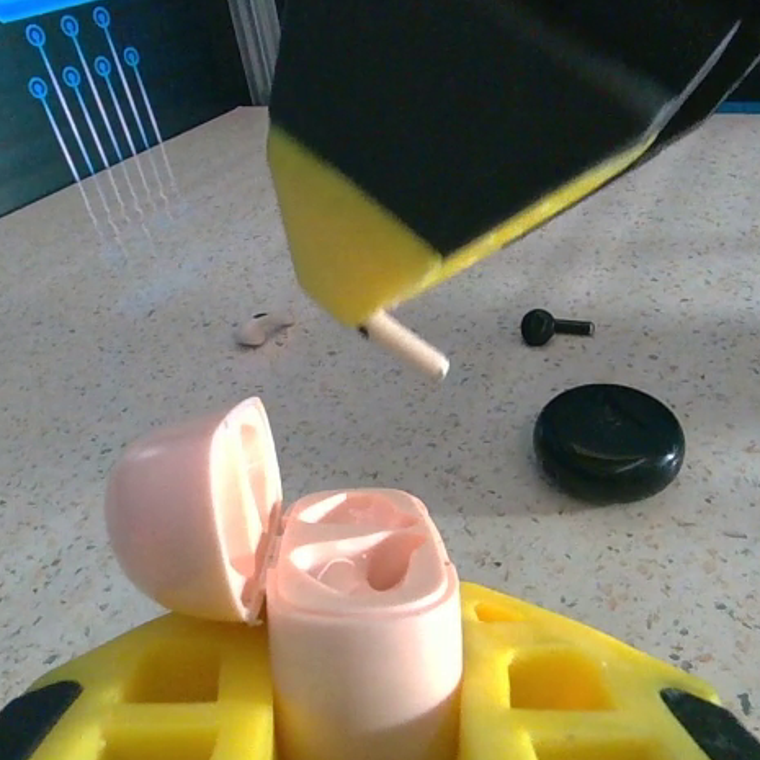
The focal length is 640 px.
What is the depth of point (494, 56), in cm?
8.2
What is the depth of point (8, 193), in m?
0.57
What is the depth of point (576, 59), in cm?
7.9
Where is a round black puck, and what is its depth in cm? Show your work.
Location: (608, 442)
Edges: (533, 443), (684, 443)
Apparent size = 684 − 533 = 151 px
Real size ≈ 4.8 cm
Distance from the camera = focal length × real size / apparent size = 640 × 4.8 / 151 = 20.3 cm
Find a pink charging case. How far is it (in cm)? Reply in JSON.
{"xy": [347, 569], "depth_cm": 7.3}
